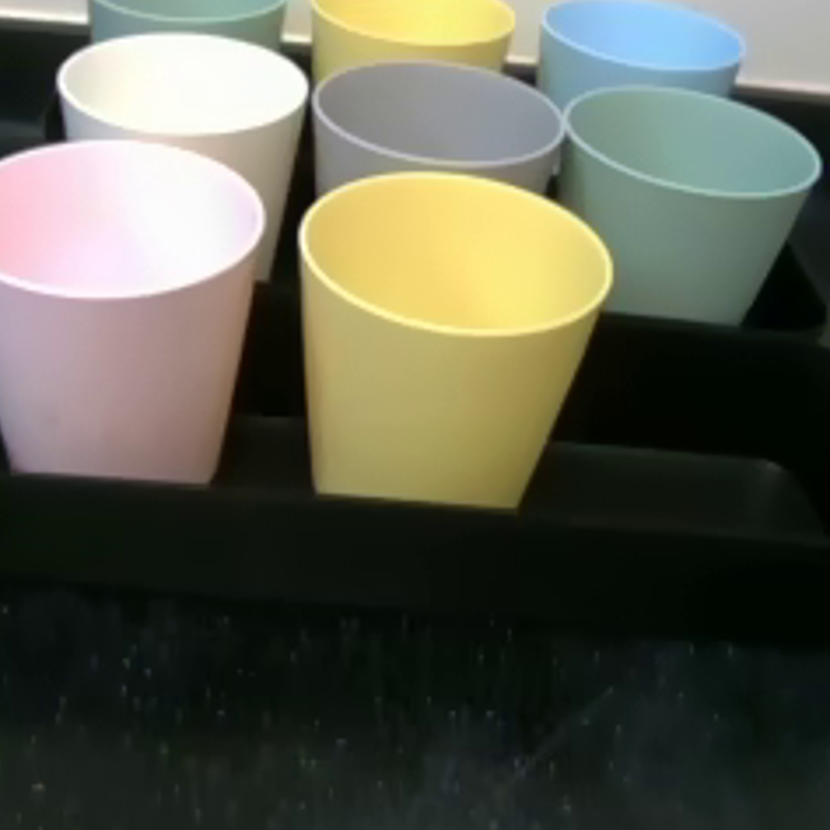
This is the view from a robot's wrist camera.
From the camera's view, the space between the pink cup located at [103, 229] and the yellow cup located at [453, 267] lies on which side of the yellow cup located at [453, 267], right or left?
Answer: left
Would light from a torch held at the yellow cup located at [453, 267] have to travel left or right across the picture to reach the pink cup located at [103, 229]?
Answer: left
